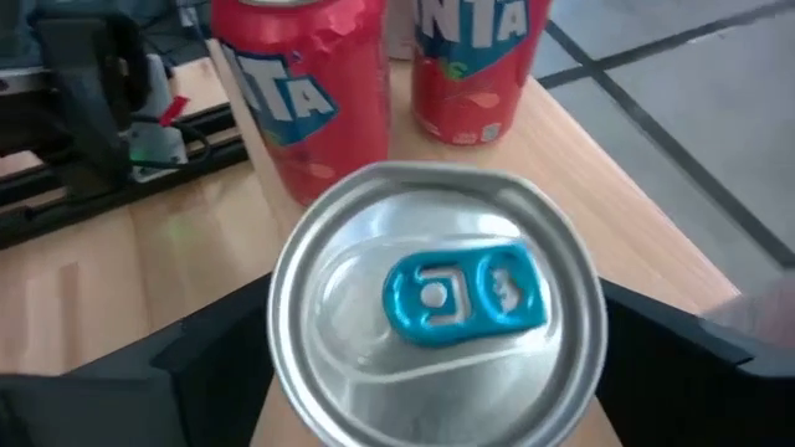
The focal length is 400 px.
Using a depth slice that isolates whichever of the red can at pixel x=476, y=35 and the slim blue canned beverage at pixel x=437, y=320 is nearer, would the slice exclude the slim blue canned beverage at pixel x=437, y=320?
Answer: no
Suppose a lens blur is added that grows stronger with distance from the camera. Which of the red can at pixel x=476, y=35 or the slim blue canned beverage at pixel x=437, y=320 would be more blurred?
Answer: the red can
